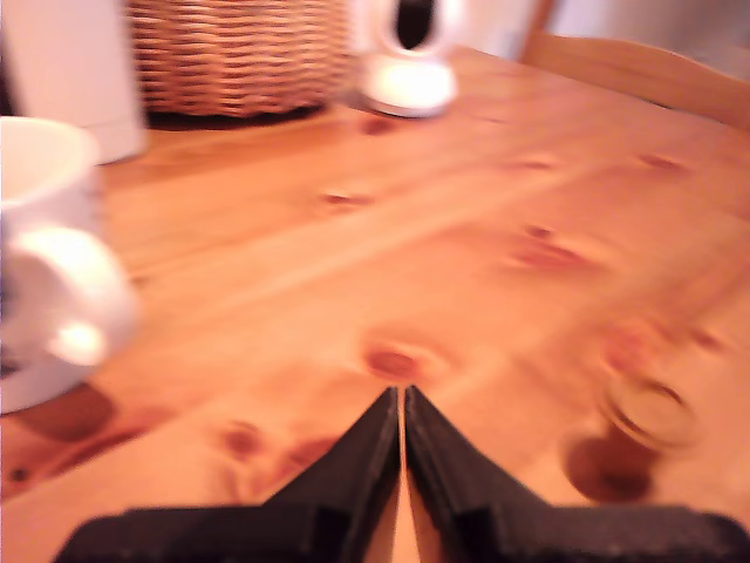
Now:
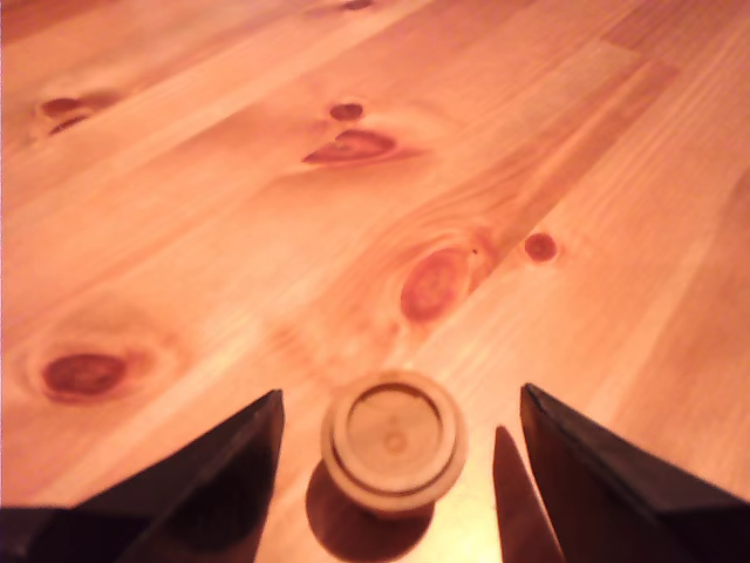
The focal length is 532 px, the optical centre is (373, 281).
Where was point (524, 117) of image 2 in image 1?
[678, 256]
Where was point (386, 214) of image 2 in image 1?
[583, 301]
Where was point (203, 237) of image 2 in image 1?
[453, 295]
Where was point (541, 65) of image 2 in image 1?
[686, 224]
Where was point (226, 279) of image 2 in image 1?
[475, 323]
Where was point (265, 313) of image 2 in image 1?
[507, 348]
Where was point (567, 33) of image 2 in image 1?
[703, 205]
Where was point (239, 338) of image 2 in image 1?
[491, 359]
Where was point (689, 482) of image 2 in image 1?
on the gripper
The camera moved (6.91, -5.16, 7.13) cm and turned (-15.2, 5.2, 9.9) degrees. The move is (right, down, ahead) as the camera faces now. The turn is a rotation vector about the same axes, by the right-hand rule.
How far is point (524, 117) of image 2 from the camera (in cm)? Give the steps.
In image 1: (678, 256)
Lens distortion: small
With the camera's turn undone = (678, 256) rotated by (15.2, -5.2, -9.9) degrees = (612, 64)
Disparity in x = 612 - 524 = 88 px
Pixels from centre = 612 - 373 = 239 px
Depth = (focal length * move right - pixels from centre * move ahead) / disparity = (532 * 6.91 - 239 * 7.13) / 88 = (3676.12 - 1704.07) / 88 = 1972.05 / 88 = 22.4 cm
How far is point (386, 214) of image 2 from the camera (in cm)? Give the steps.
In image 1: (583, 301)
Lens distortion: small
With the camera's turn undone = (583, 301) rotated by (15.2, -5.2, -9.9) degrees = (523, 127)
Disparity in x = 523 - 386 = 137 px
Pixels from centre = 523 - 373 = 150 px
Depth = (focal length * move right - pixels from centre * move ahead) / disparity = (532 * 6.91 - 150 * 7.13) / 137 = (3676.12 - 1069.5) / 137 = 2606.62 / 137 = 19.0 cm
